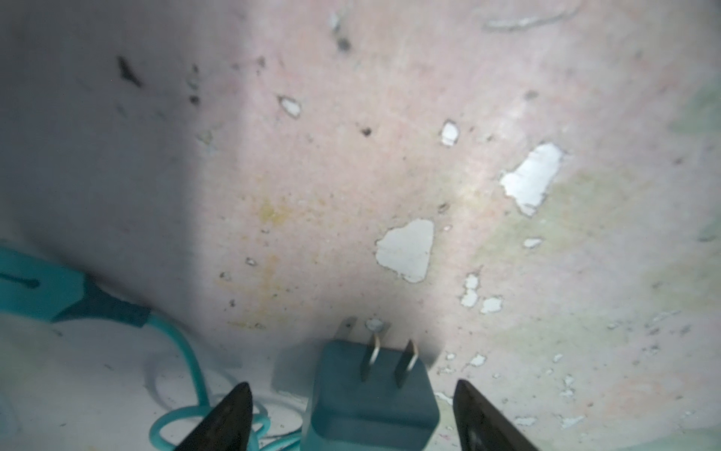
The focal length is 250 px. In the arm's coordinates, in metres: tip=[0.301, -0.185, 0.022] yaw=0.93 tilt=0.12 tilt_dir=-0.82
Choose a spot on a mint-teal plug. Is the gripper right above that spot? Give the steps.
Mint-teal plug: at (370, 403)
Going straight down, the gripper lands at: (352, 364)
Gap right in the image ≈ 0.006 m
Gap up in the image ≈ 0.016 m (as if seen from straight overhead; perspective puts the point's pixel below the landing spot)
Image right, in the arm's axes = (cos(yaw), sin(yaw)) = (cos(0.93), sin(0.93)) = (0.598, 0.802)
Image up, in the arm's axes = (-sin(yaw), cos(yaw)) = (-0.802, 0.598)
Move = gap right * image right + gap up * image up = 0.006 * (0.598, 0.802) + 0.016 * (-0.802, 0.598) = (-0.009, 0.014) m
Target = tip + move = (0.301, -0.185) + (-0.009, 0.014) = (0.292, -0.171) m
Distance to move = sqrt((-0.009)^2 + 0.014^2) = 0.017 m
Lined up (within 0.02 m)? 0.017 < 0.02, so yes
